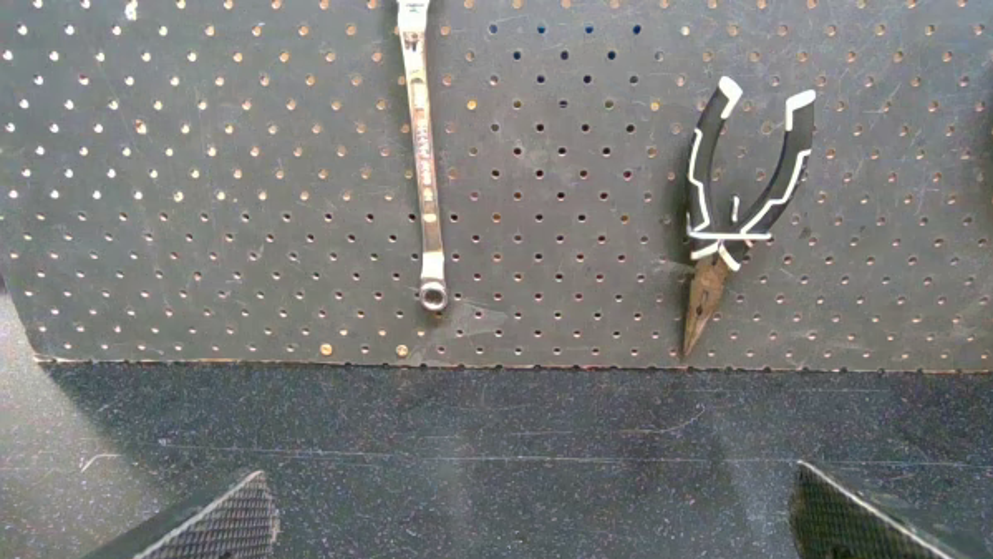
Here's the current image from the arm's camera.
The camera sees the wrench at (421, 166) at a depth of 31 cm.
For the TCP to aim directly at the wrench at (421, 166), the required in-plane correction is 7 cm to the left and 1 cm up.
